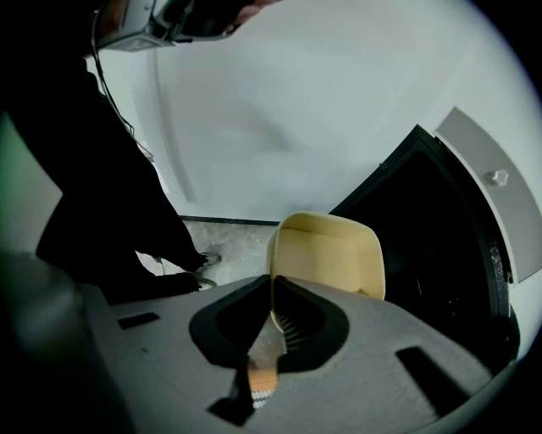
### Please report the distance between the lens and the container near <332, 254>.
Roughly 15.8cm.

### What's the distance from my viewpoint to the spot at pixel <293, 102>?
It's 37.0cm away.

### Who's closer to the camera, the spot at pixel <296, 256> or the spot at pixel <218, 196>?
Looks like the spot at pixel <296, 256>.

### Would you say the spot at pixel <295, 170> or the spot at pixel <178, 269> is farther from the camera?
The spot at pixel <178, 269> is further.

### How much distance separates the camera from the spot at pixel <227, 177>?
65.0cm or so.

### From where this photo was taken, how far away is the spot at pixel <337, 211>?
Approximately 34.2cm.

